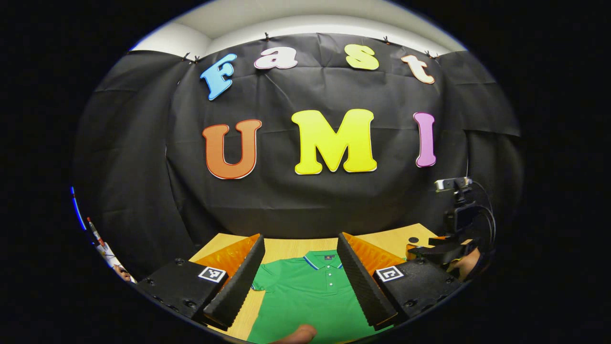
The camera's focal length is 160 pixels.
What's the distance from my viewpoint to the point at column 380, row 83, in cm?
Approximately 53.6 cm
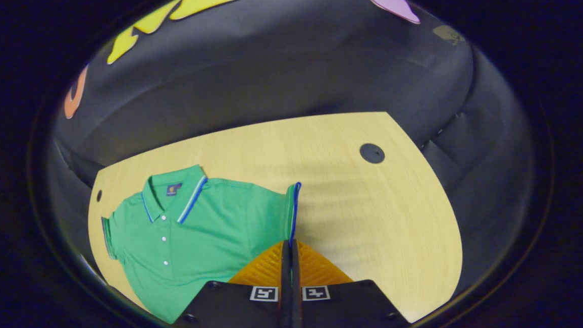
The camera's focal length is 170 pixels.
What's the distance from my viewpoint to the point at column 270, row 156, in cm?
Approximately 30.5 cm
